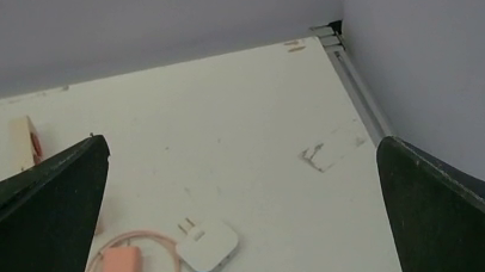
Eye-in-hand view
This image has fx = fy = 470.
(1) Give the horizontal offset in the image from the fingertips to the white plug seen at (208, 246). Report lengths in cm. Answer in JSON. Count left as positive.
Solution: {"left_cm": 4.4}
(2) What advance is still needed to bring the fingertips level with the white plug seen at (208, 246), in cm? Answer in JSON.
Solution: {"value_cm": 13.5}
